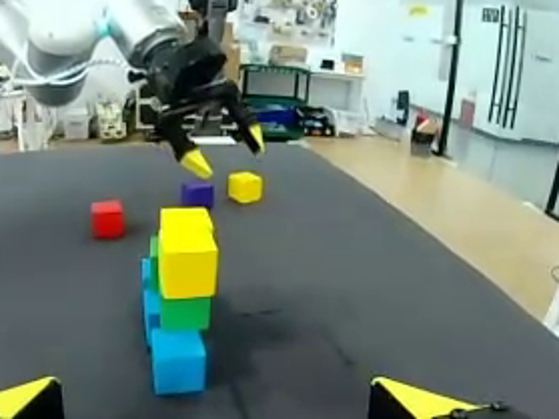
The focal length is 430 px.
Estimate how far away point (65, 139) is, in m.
3.856
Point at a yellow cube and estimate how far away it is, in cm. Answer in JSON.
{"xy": [189, 251], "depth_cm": 22.6}
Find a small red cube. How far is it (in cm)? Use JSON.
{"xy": [109, 215], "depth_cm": 42.1}
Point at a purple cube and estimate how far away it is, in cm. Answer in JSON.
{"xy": [199, 191], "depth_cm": 49.7}
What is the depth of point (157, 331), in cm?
25.3
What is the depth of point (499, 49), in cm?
313.6
